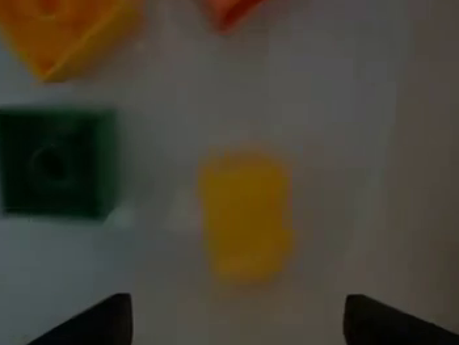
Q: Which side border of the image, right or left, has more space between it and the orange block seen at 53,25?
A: right
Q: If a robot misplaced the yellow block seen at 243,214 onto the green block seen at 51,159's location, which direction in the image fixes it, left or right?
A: right
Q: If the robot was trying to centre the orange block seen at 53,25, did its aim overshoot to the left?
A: no
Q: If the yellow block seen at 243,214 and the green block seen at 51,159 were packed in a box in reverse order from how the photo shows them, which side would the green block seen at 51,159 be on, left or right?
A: right
